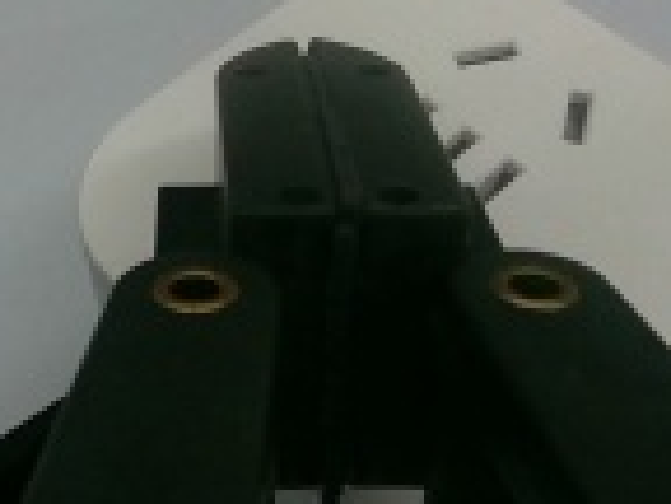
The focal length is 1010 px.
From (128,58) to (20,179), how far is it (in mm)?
29

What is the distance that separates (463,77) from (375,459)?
52 millimetres

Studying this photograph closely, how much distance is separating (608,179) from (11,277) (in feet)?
0.27

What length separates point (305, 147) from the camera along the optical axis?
8.8 centimetres

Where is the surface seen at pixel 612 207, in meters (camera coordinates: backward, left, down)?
(-0.112, -0.029, -0.005)

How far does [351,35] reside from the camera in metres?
0.12

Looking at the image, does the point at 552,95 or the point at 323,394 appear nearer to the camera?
the point at 323,394

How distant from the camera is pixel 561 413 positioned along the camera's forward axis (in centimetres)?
6.6

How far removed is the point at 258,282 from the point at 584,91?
0.198 feet

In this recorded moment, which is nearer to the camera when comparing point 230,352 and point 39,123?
point 230,352

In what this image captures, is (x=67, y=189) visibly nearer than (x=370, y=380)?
No

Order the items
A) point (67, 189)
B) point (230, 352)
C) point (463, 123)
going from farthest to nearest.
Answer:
point (67, 189) → point (463, 123) → point (230, 352)

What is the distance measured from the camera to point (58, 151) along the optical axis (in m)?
0.15

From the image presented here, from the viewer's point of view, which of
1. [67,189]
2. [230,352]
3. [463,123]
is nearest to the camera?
[230,352]

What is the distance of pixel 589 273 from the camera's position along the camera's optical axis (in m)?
0.08

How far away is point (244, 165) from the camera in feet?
0.28

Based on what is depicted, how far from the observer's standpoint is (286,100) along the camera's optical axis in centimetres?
9.5

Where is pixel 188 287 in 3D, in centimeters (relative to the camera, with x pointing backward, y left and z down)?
(-7.7, 1.1, 0.3)

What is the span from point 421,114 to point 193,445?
4.4 centimetres

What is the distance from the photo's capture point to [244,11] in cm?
16.9

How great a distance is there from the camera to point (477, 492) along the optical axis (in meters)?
0.08

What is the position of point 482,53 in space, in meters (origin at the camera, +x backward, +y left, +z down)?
(-0.124, -0.018, -0.024)
